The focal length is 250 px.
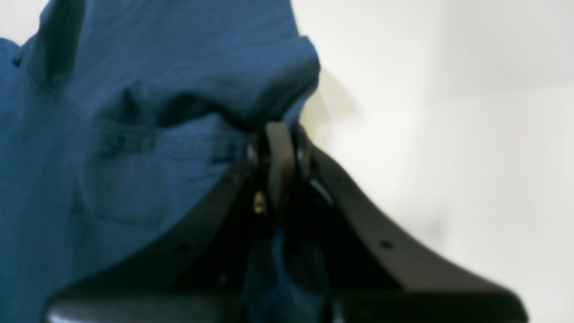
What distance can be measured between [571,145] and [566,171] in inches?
0.44

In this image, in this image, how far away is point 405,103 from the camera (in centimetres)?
10.7

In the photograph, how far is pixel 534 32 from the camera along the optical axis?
10.3cm

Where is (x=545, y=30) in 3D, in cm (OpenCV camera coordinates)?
(11.1, -5.6, 10.3)

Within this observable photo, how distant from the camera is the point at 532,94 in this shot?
0.10 meters

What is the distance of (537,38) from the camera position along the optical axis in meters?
0.10

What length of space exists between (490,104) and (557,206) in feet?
0.16

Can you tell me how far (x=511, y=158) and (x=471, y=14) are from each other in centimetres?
6.5

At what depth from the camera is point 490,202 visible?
99 millimetres

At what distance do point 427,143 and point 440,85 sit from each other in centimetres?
2.6

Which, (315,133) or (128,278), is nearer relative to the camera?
(128,278)

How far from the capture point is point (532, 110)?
0.10 m

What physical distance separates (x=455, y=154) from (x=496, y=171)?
1.7 cm

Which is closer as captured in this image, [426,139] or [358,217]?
[358,217]

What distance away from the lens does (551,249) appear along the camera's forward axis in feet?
0.31

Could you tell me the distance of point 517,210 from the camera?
97mm

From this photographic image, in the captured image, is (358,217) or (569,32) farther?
(569,32)

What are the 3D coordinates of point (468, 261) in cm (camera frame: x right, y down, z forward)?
(7.2, 4.0, 9.7)

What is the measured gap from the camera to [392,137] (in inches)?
4.18

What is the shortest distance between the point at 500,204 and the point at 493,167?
0.01m

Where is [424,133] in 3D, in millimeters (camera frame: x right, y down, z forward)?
(58, -12, 104)
